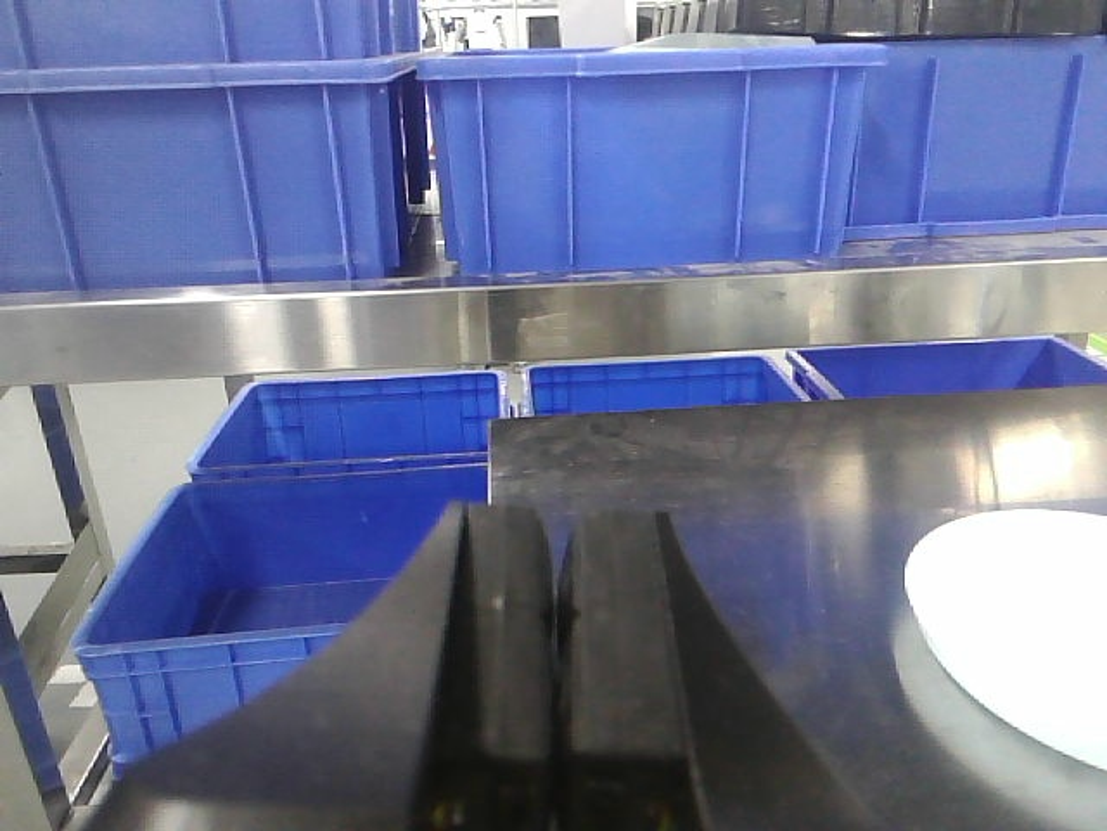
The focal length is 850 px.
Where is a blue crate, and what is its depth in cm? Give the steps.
Location: (651, 156)
Endpoints: (438, 165), (853, 148)
Apparent size = √((853 - 438)² + (165 - 148)²) = 415 px
Physical size ≈ 32.0 cm
Depth = focal length × physical size / apparent size = 850 × 32.0 / 415 = 65.5 cm
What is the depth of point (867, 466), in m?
0.559
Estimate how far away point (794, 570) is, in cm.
45.5
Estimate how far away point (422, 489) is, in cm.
113.6
